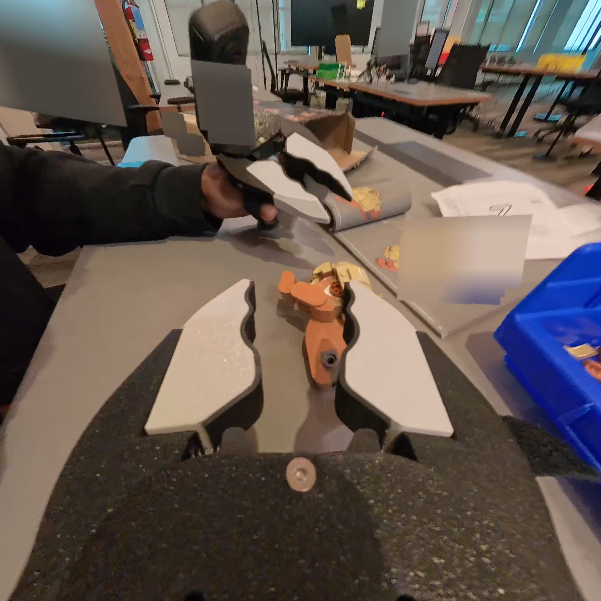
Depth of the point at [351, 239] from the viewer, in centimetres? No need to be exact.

Around 33 centimetres.

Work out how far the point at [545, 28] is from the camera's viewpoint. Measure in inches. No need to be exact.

It's 183 inches away.

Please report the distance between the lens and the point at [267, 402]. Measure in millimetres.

Estimated at 184 millimetres.

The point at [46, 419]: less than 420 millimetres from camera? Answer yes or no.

yes

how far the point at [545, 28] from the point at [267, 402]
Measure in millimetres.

About 8159 millimetres apart.

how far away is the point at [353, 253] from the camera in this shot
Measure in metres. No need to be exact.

The camera is 0.30 metres from the point at [353, 253].

